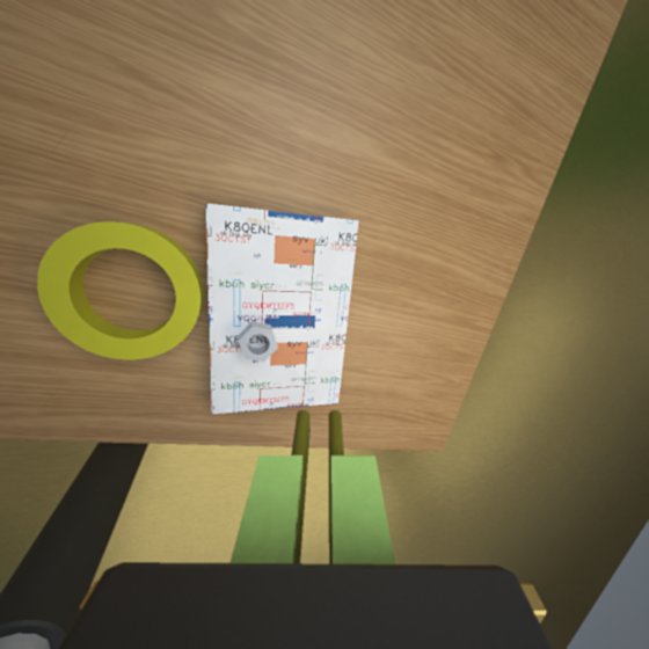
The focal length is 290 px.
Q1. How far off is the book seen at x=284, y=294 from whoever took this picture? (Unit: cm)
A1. 27.9 centimetres

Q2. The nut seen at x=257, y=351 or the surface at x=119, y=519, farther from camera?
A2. The surface at x=119, y=519

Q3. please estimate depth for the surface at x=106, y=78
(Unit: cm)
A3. 21.5 centimetres

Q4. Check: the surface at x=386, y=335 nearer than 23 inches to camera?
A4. Yes

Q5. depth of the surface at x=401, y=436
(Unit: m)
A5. 0.408 metres

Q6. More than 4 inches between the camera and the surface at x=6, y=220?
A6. Yes

